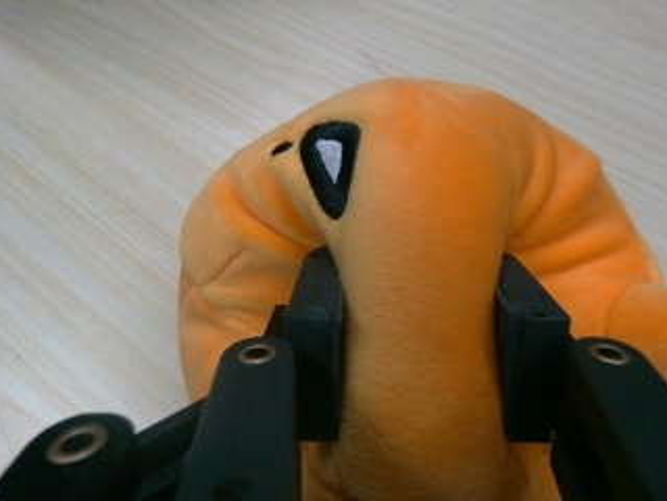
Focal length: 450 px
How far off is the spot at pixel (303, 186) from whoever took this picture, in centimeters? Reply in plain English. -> Measured from the camera, the spot at pixel (303, 186) is 9.3 cm away.
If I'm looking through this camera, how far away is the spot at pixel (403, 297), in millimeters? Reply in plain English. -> The z-distance from the camera to the spot at pixel (403, 297) is 77 mm.
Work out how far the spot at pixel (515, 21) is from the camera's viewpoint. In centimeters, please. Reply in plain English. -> Relative to the camera, the spot at pixel (515, 21) sits at a depth of 27.2 cm.
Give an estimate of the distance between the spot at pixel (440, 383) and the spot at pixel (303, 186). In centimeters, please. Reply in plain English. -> distance from the spot at pixel (440, 383) to the spot at pixel (303, 186) is roughly 4.6 cm
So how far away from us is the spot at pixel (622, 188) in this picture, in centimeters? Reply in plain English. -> Along the camera's viewing axis, the spot at pixel (622, 188) is 21.1 cm out.
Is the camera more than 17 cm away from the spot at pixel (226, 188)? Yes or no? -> no
